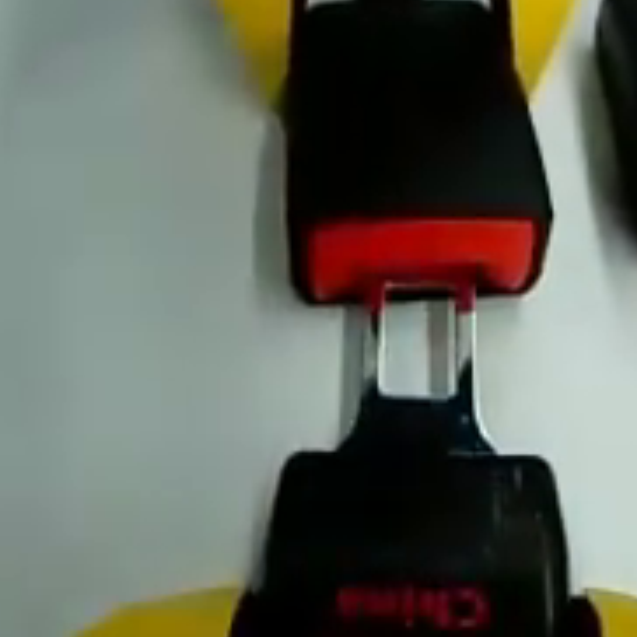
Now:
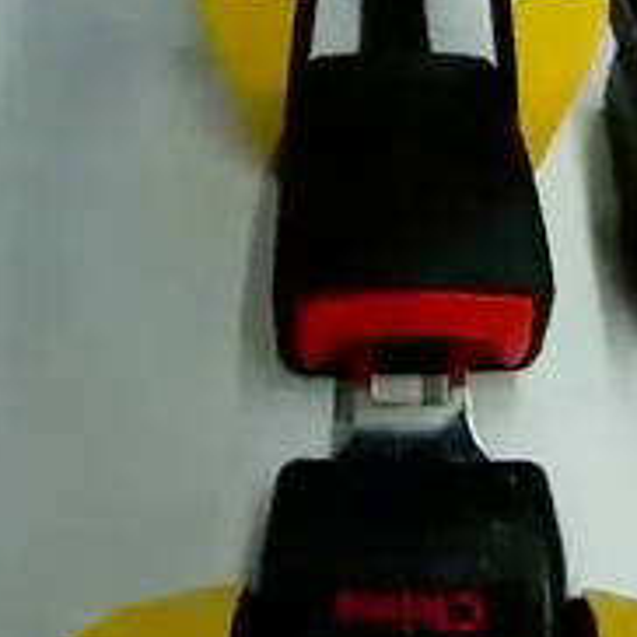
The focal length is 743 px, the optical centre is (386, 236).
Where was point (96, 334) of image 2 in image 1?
[107, 275]
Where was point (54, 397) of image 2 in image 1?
[67, 338]
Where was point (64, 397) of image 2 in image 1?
[78, 337]
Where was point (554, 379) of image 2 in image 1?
[555, 301]
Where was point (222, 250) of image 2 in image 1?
[228, 190]
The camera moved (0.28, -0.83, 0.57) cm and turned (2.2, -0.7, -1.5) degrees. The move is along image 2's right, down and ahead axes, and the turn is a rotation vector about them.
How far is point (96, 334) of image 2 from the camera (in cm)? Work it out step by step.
In image 1: (107, 275)
Lens distortion: too large to triangulate
Estimated depth ≈ 15.7 cm
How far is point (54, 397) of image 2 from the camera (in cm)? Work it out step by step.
In image 1: (67, 338)
Lens distortion: too large to triangulate
Estimated depth ≈ 14.8 cm
